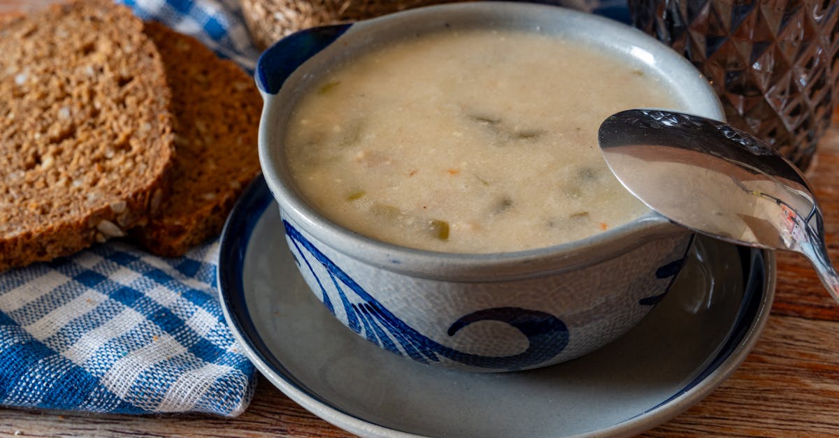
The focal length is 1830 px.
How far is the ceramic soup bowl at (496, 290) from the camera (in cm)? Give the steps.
Endpoints: (261, 115), (725, 115)
Actual size ≈ 12.1 cm
Apparent size = 725 - 261 = 464 px
Distance = focal length * actual size / apparent size = 1830 * 12.1 / 464 = 47.7 cm
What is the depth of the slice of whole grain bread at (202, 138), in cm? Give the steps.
Endpoints: (189, 35), (177, 256)
Actual size ≈ 7.6 cm
Apparent size = sqrt((189 - 177)^2 + (256 - 35)^2) = 221 px
Distance = focal length * actual size / apparent size = 1830 * 7.6 / 221 = 62.9 cm
